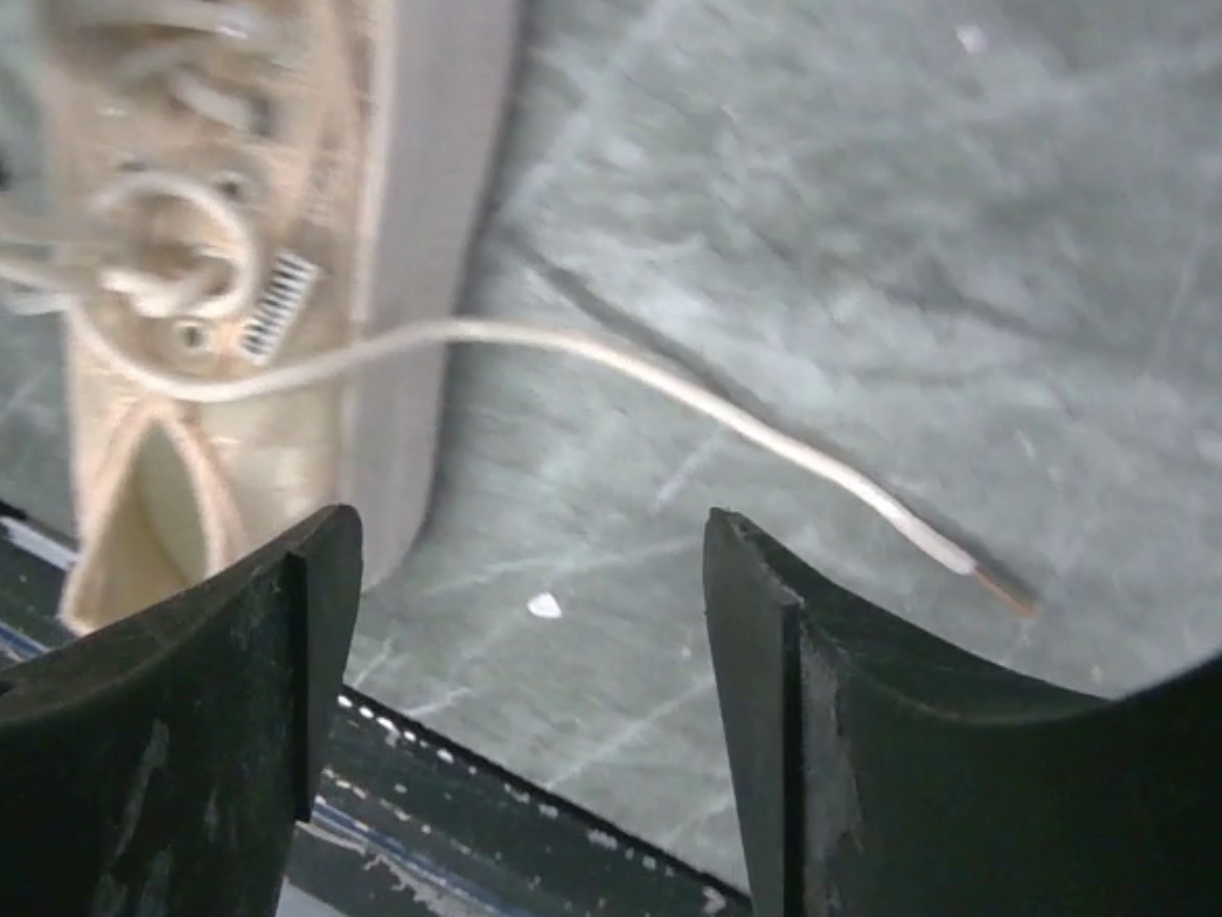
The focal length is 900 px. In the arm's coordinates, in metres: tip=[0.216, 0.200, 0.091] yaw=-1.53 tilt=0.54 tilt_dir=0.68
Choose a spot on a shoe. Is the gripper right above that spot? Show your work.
Shoe: at (277, 53)
Going straight down, the gripper lands at: (663, 349)
Gap right in the image ≈ -0.064 m
Gap up in the image ≈ 0.070 m
Image right, in the arm's axes = (cos(yaw), sin(yaw)) = (cos(-1.53), sin(-1.53)) = (0.041, -0.999)
Image up, in the arm's axes = (-sin(yaw), cos(yaw)) = (0.999, 0.041)
Move = gap right · image right + gap up · image up = -0.064 · (0.041, -0.999) + 0.070 · (0.999, 0.041) = (0.067, 0.067) m
Goal = tip + move = (0.216, 0.200) + (0.067, 0.067) = (0.283, 0.267) m
Length of the move = √(0.067² + 0.067²) = 0.095 m
Lined up (within 0.02 m)? 0.095 ≥ 0.02, so no
